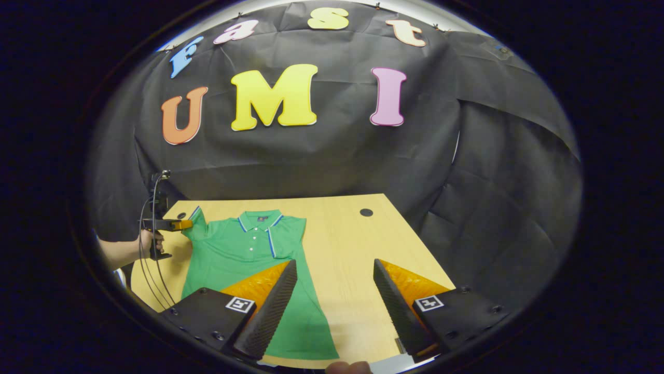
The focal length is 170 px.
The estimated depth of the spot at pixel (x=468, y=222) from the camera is 650 millimetres.
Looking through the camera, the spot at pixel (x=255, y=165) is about 633 millimetres away.
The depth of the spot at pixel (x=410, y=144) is 677 millimetres.
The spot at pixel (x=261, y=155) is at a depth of 615 millimetres.
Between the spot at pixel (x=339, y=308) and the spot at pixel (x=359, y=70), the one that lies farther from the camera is the spot at pixel (x=359, y=70).
